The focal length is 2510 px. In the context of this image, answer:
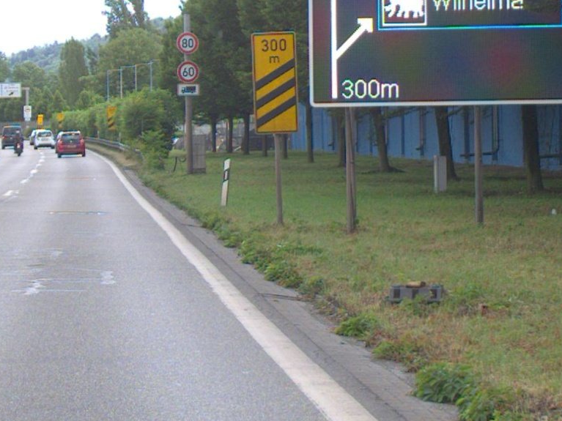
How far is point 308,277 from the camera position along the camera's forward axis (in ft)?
86.3

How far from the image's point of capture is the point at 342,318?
854 inches

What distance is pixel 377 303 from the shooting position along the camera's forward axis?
21.4 m

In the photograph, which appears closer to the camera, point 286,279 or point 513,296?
point 513,296

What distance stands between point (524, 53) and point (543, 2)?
10.9ft

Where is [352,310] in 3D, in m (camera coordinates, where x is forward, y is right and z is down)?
(22.50, 0.64, 0.88)

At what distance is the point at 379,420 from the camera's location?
13.6 metres

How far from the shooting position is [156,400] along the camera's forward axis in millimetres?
14544

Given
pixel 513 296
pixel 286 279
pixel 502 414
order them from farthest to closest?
1. pixel 286 279
2. pixel 513 296
3. pixel 502 414

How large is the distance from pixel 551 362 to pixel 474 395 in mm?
1121

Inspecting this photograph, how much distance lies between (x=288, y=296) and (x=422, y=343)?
6.67 m

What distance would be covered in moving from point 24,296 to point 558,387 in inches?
400

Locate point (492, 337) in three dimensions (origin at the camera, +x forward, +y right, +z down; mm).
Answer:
(17626, 1464, 875)

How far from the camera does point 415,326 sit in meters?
19.0

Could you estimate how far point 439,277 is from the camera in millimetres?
23810

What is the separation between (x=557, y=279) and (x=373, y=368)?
22.5ft

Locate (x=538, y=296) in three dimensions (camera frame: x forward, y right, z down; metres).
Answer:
(20.96, 2.12, 0.71)

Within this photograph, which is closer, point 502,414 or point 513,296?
point 502,414

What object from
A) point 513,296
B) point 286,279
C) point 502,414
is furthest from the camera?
point 286,279

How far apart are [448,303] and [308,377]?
455 centimetres

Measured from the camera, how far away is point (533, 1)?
31.3 m

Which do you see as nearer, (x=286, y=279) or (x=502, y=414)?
(x=502, y=414)

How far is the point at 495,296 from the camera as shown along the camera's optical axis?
2126cm
